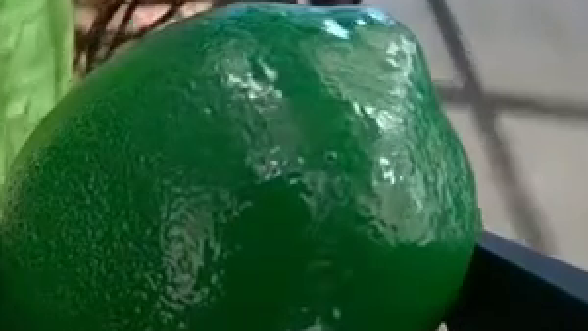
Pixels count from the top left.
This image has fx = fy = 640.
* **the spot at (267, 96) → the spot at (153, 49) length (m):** 0.018
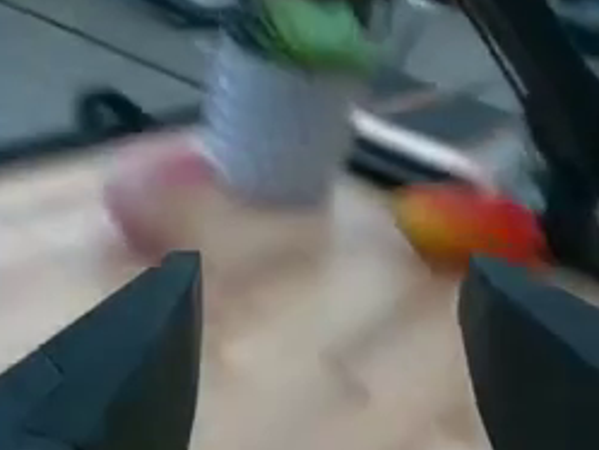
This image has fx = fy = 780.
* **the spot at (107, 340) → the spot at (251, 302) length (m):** 0.461
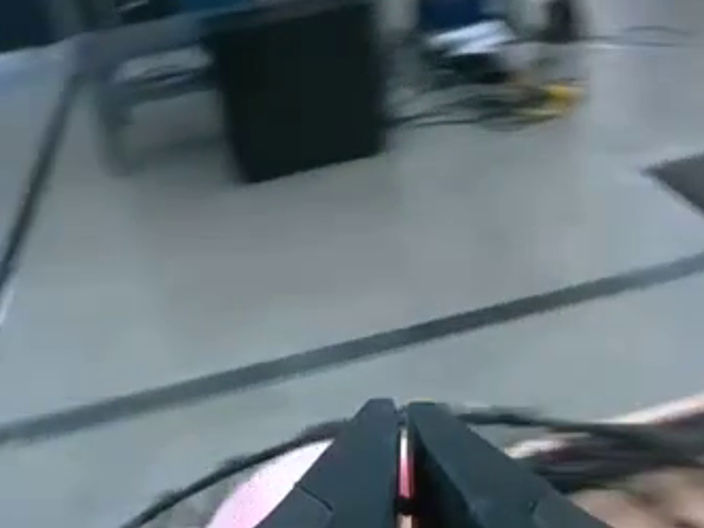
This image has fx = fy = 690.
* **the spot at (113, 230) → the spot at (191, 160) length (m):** 0.545
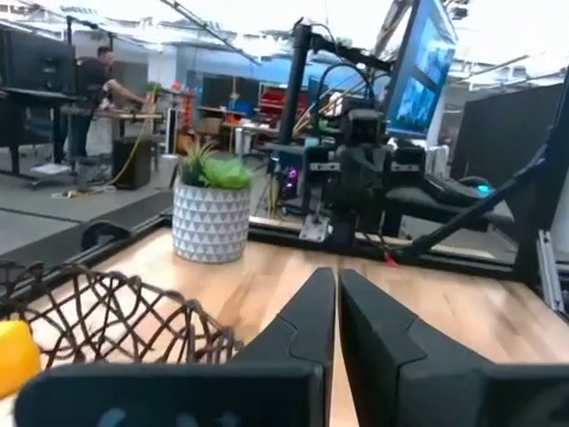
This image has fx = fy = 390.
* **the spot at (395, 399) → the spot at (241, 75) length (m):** 4.626
